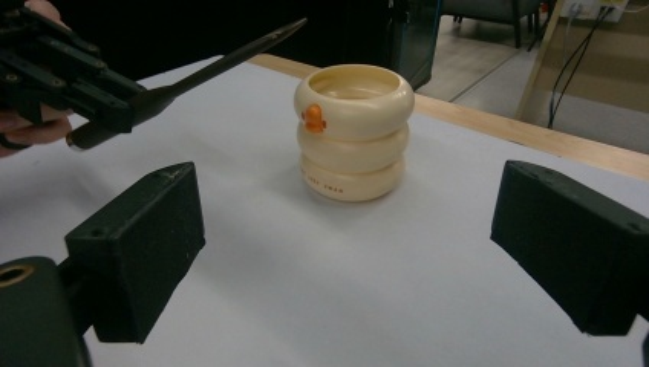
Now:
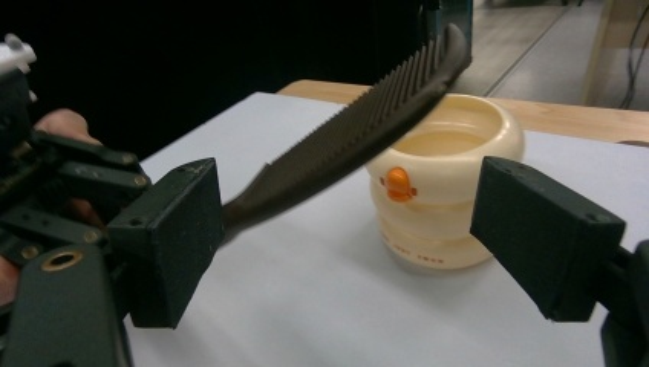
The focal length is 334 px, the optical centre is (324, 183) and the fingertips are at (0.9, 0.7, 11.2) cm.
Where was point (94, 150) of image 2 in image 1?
[67, 33]
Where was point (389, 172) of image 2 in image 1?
[308, 107]
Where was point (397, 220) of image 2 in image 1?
[311, 152]
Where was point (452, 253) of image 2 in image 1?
[351, 184]
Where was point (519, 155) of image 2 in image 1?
[406, 113]
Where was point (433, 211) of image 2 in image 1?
[338, 145]
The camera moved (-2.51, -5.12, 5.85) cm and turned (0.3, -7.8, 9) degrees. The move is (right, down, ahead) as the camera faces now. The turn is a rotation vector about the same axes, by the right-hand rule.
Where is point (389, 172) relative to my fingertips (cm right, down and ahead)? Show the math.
Match in image 1: (308, 107)
Lens distortion: small
Corrected for the turn = (308, 107) rotated by (-0.3, 7.8, -9) degrees = (342, 109)
Shift in y = 109 − 172 = -63 px
Pixels from centre = 109 − 183 = -74 px
Depth = (focal length × move down − pixels from centre × move ahead) / shift = (334 × (-5.12) − (-74) × 5.85) / (-63) = (-1710.08 − (-432.9)) / (-63) = -1277.18 / (-63) = 20.3 cm
Right of the camera = (x − centre x) × depth / focal length = (389 − 324) × 20.3 / 334 = 4.0 cm
Down from the camera = (y − centre y) × depth / focal length = (172 − 183) × 20.3 / 334 = -0.7 cm
Offset = (right, down, depth) − fingertips = (4.0, -0.7, 20.3) − (0.9, 0.7, 11.2) = (3.1, -1.4, 9.1) cm
Would the fingertips close on that exact spot? no
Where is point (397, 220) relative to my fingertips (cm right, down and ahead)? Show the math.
Match in image 1: (311, 152)
Lens distortion: small
Corrected for the turn = (311, 152) rotated by (-0.3, 7.8, -9) degrees = (352, 153)
Shift in y = 153 − 220 = -67 px
Pixels from centre = 153 − 183 = -30 px
Depth = (focal length × move down − pixels from centre × move ahead) / shift = (334 × (-5.12) − (-30) × 5.85) / (-67) = (-1710.08 − (-175.5)) / (-67) = -1534.58 / (-67) = 22.9 cm
Right of the camera = (x − centre x) × depth / focal length = (397 − 324) × 22.9 / 334 = 5.0 cm
Down from the camera = (y − centre y) × depth / focal length = (220 − 183) × 22.9 / 334 = 2.5 cm
Offset = (right, down, depth) − fingertips = (5.0, 2.5, 22.9) − (0.9, 0.7, 11.2) = (4.1, 1.8, 11.7) cm
Would the fingertips close on that exact spot? no
